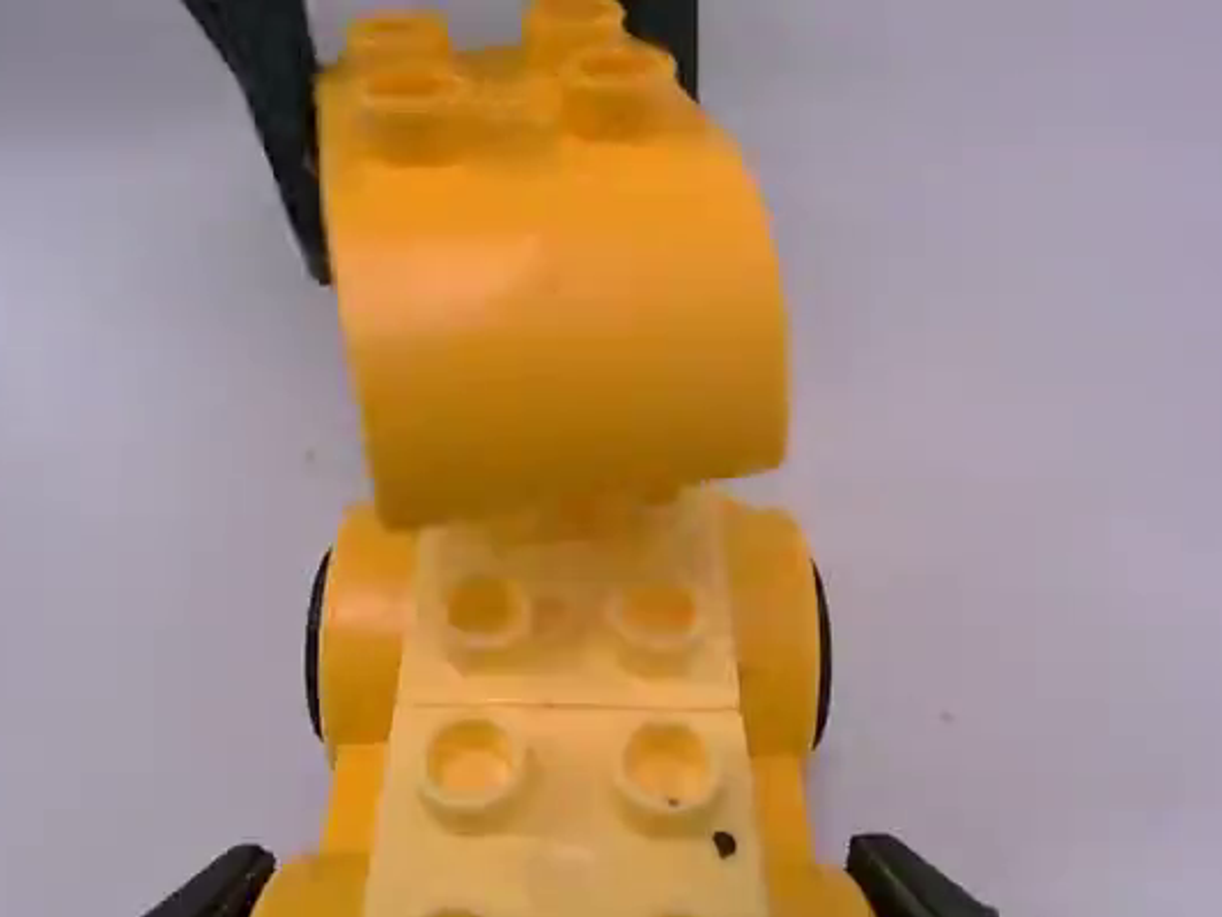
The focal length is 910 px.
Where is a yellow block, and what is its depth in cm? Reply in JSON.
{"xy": [554, 265], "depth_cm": 6.3}
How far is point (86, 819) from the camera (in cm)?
12.1
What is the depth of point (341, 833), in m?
0.083
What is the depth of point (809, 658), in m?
0.094
